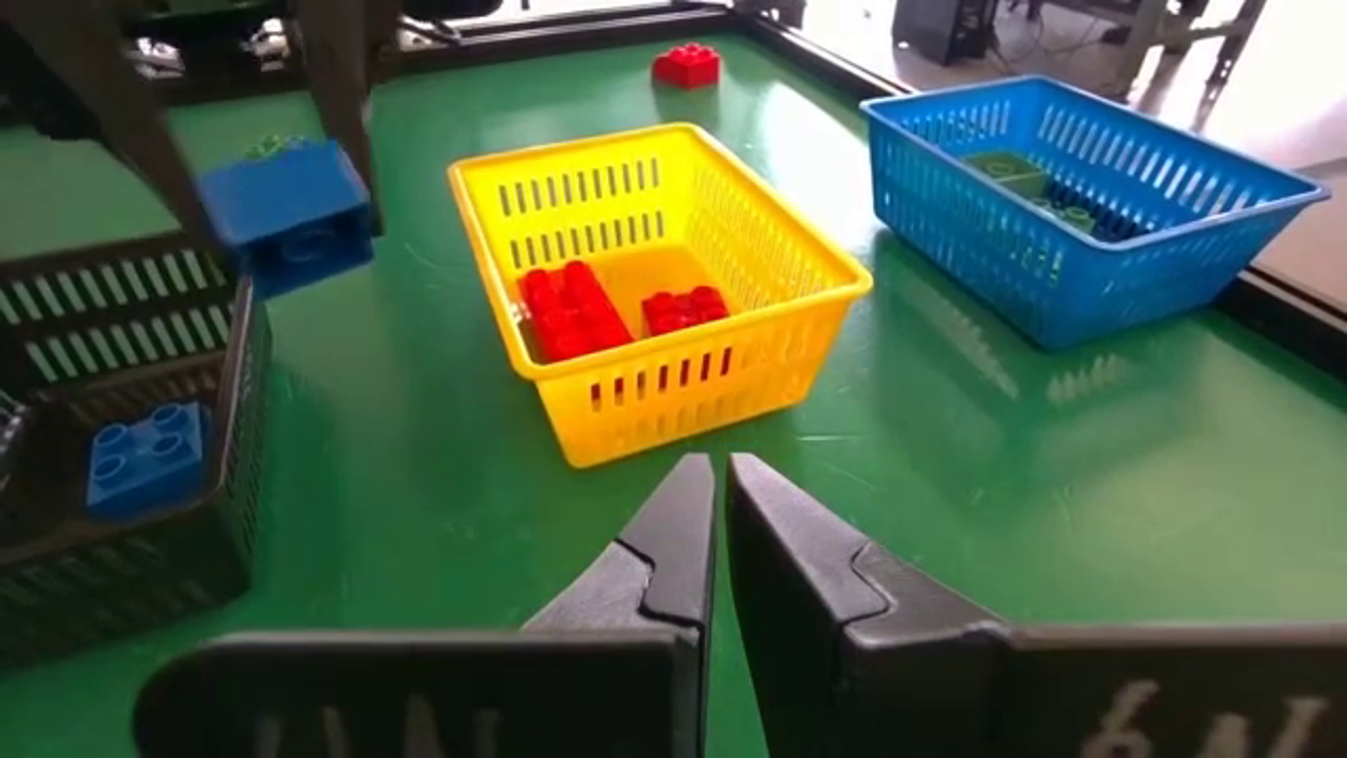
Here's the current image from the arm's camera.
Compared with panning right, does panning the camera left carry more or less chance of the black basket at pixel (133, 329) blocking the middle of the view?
More.
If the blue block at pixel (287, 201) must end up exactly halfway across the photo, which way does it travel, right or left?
Right.
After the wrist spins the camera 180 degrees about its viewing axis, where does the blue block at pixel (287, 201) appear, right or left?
Right.
